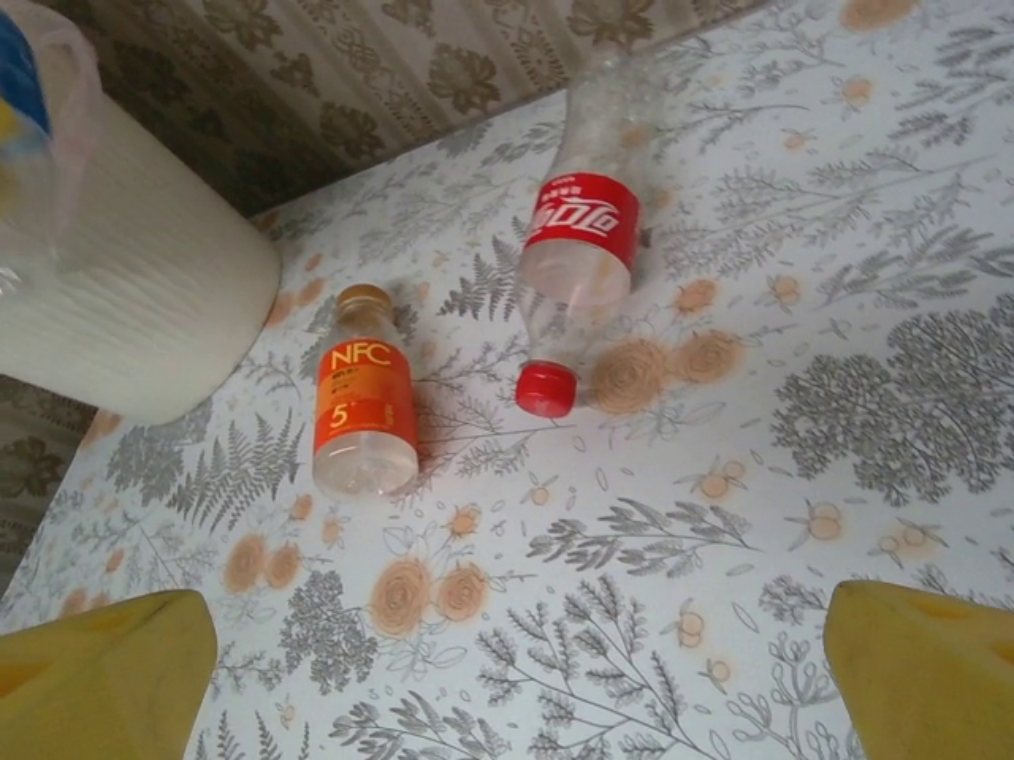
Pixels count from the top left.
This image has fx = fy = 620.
Work out which of the orange label and the red cap is closer to the camera. Going with the red cap.
Any idea how wide the red cap is? About 3.0 centimeters.
What's the actual width across the orange-labelled bottle? 5.4 centimeters, roughly.
So how far away from us is the orange-labelled bottle in this picture? 34.1 centimeters.
